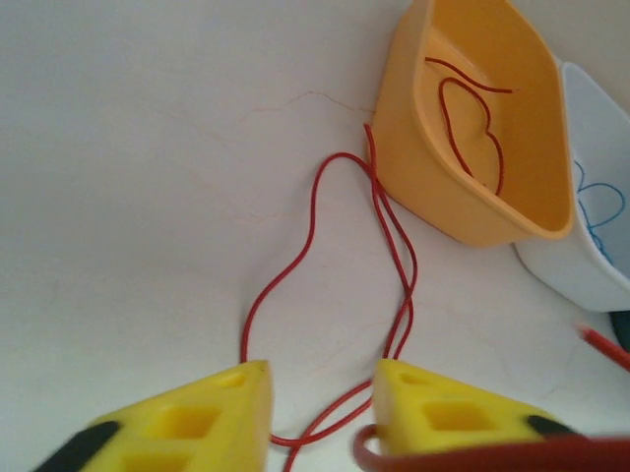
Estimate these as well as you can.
The distance from the gripper fingertips to the orange bowl at (434, 167) is what?
Answer: 7in
